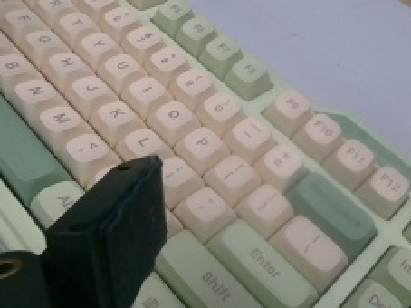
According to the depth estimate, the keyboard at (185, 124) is 0.173 meters from the camera.
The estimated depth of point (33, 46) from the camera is 0.194 meters.
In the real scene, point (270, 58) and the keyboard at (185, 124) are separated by 0.121 meters, point to point.
